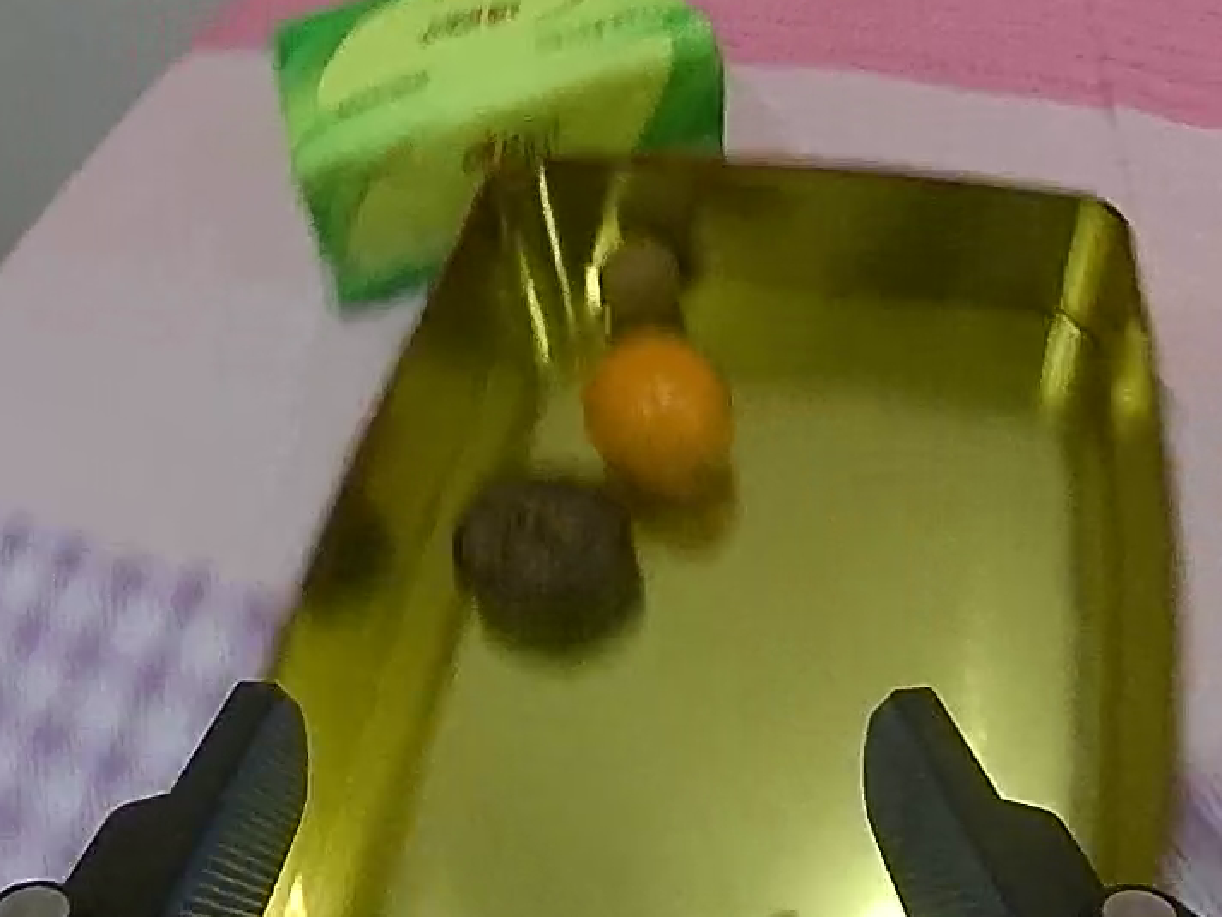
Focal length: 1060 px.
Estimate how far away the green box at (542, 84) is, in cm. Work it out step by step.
Real size ≈ 13.1 cm
Opposite edges: (293, 175), (707, 25)
Size in the image = √((707 - 293)² + (175 - 25)²) = 440 px
Distance from the camera = focal length · real size / size in the image = 1060 · 13.1 / 440 = 31.6 cm
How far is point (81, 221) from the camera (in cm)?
39.8
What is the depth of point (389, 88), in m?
0.301
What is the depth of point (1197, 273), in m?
0.290
